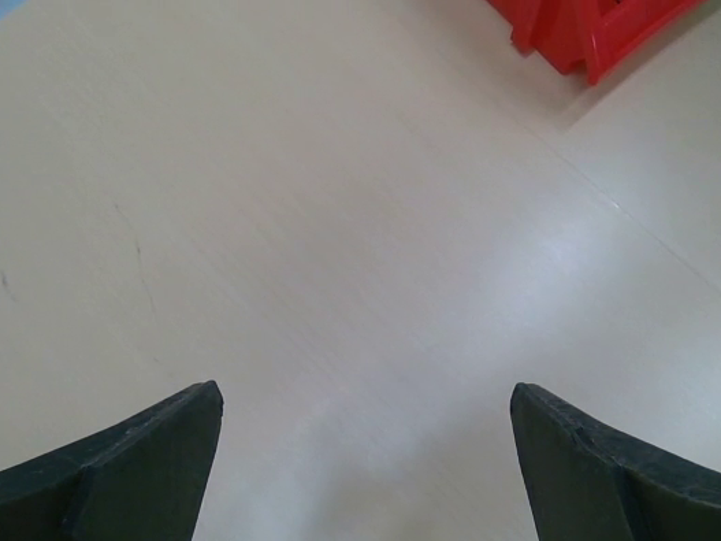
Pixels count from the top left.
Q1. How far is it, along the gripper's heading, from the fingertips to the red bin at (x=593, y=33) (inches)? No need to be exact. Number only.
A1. 8

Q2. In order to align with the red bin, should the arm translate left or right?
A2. right

